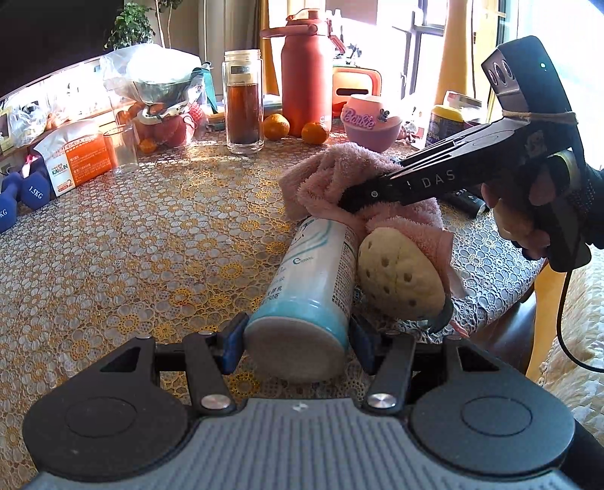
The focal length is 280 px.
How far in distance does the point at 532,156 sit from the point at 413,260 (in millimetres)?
101

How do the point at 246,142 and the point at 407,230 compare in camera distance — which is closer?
the point at 407,230

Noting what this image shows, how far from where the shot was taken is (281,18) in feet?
3.912

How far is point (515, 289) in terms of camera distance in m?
0.227

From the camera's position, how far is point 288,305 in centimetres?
12.0

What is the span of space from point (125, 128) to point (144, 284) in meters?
0.302

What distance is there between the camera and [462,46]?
2.152ft

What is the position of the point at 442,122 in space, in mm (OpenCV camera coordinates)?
(222, -202, 366)

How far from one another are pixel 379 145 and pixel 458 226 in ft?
0.676

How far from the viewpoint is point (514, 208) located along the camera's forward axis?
161mm

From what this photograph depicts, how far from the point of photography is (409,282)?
14.7cm

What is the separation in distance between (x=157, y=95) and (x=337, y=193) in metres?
0.425

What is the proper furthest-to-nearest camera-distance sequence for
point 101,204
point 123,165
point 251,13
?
point 251,13
point 123,165
point 101,204

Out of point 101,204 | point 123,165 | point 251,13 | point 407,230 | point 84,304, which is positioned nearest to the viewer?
point 407,230

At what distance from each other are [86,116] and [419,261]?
1.786 metres

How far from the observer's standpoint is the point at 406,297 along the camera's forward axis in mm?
150

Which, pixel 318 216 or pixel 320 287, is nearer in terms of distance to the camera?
pixel 320 287

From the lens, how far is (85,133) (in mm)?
362

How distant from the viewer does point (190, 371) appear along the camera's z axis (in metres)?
0.073

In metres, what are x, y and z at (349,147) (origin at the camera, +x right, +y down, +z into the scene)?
(0.036, -0.075, 0.193)

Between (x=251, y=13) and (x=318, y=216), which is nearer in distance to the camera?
(x=318, y=216)

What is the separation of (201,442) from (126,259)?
246 millimetres

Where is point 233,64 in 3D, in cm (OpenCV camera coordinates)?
(-10.0, -28.2, 35.0)
